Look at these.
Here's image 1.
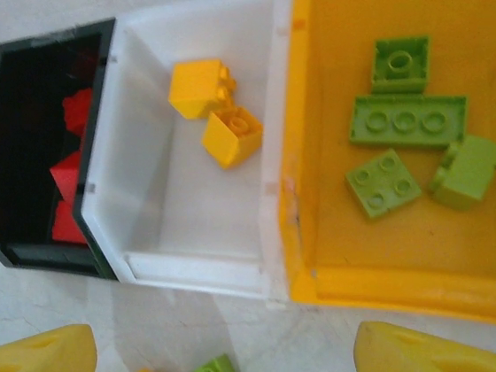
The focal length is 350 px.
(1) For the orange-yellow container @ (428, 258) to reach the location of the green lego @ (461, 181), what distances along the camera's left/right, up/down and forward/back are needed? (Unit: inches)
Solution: 0.1in to the right / 1.7in up / 1.0in back
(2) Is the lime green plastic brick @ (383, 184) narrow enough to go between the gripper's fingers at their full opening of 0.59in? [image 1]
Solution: no
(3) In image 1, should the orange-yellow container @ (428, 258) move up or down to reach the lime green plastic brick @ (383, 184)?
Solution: up
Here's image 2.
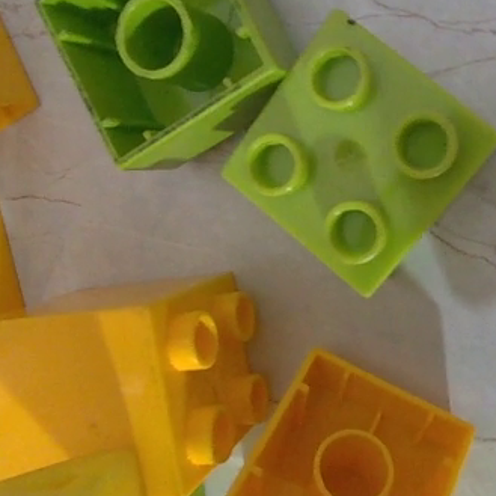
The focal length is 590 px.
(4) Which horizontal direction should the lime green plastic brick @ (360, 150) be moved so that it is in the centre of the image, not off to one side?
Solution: left
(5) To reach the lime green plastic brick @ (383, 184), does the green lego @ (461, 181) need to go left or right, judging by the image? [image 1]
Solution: left
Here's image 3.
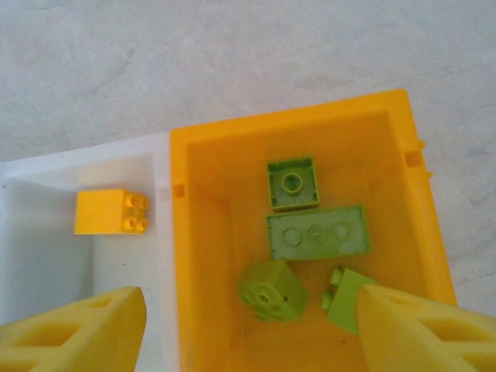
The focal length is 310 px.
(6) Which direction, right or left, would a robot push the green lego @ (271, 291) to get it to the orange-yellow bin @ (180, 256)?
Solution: left
